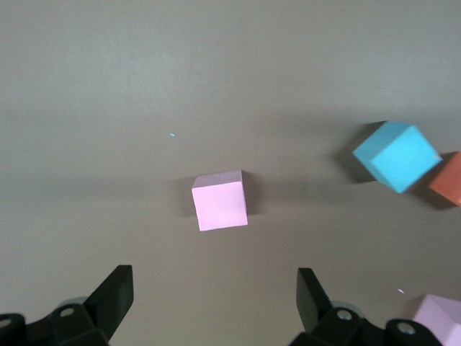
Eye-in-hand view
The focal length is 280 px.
[request] If a person described the orange block at pixel (445, 184) as being to the left of the pink block at pixel (218, 194) here, did they get it right?
[reply] No
[request] If the image were rotated 180 degrees, which side of the pink block at pixel (218, 194) would the light blue block at pixel (396, 154) be on, left or right?
[reply] Left
[request] Say the orange block at pixel (445, 184) is blown leftward. Does it drift toward the middle or the edge of the image?
[reply] The middle
[request] Hooking the light blue block at pixel (396, 154) and towing it rightward across the picture would take it which way, away from the centre or toward the centre?
[reply] Away from the centre
